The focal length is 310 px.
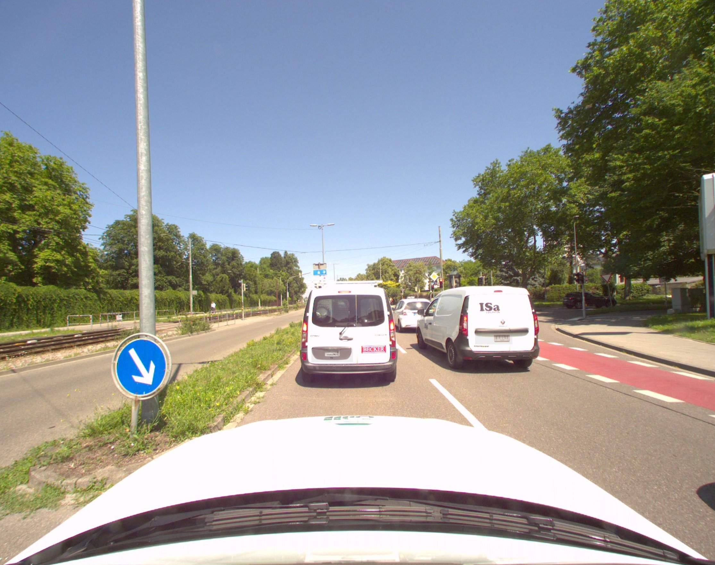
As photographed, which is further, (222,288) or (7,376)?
(222,288)

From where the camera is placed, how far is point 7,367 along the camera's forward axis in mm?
7419

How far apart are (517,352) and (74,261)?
32.5 m

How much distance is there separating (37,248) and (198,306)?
751 inches

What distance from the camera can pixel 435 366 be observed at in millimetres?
6963

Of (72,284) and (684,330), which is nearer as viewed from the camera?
(684,330)

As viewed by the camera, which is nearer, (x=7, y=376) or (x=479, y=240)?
(x=7, y=376)

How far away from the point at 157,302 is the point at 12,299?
51.7 ft

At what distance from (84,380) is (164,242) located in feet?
134

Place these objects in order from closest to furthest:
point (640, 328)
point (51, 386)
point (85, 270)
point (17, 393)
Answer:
1. point (17, 393)
2. point (51, 386)
3. point (640, 328)
4. point (85, 270)

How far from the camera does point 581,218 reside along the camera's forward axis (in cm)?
4341

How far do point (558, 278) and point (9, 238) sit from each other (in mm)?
87811

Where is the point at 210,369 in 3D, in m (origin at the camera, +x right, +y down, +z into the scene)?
(-2.89, 1.68, 5.85)

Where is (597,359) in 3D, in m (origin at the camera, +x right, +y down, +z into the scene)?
(5.68, 1.82, 7.59)

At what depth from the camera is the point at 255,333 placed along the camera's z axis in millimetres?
14708

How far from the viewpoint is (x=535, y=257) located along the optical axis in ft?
127

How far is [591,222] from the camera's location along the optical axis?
40807 millimetres

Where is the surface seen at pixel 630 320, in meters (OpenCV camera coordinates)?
(13.55, 1.92, 16.07)

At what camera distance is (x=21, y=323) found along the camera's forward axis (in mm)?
19540

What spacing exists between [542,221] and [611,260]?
14.3 metres

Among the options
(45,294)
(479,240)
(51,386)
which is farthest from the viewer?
(479,240)

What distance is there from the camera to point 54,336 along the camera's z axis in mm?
16525

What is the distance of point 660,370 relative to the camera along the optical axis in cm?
643
